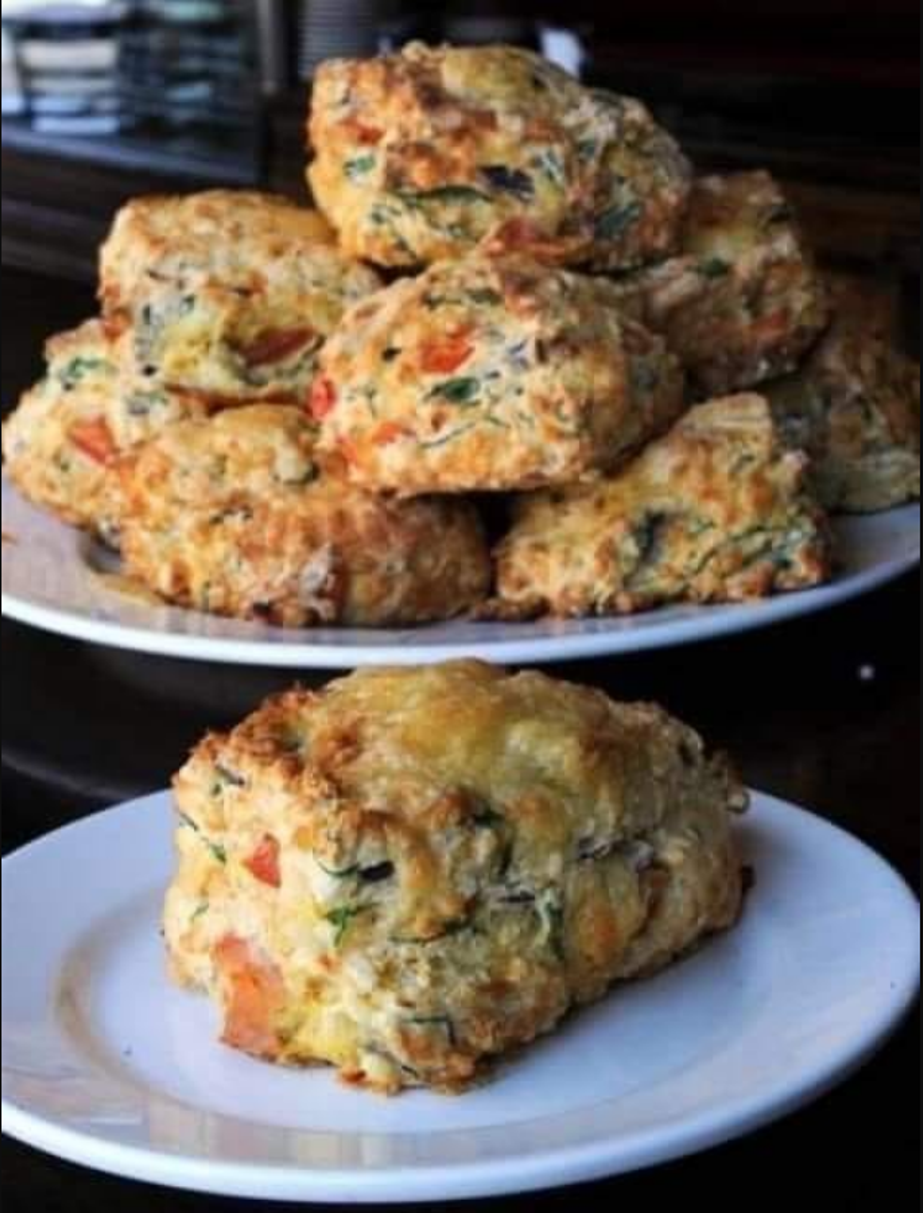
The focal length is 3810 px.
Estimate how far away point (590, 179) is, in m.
0.901
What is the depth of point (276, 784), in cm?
61.0
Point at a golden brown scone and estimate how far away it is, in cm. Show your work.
Position in the image: (440, 865)
Edges: (165, 919), (742, 807)
Size in the image = sqrt((742 - 165)^2 + (919 - 807)^2) = 588 px
Actual size: about 9.5 cm
Depth = focal length * actual size / size in the image = 3810 * 9.5 / 588 = 61.6 cm
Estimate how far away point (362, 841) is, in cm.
59.7
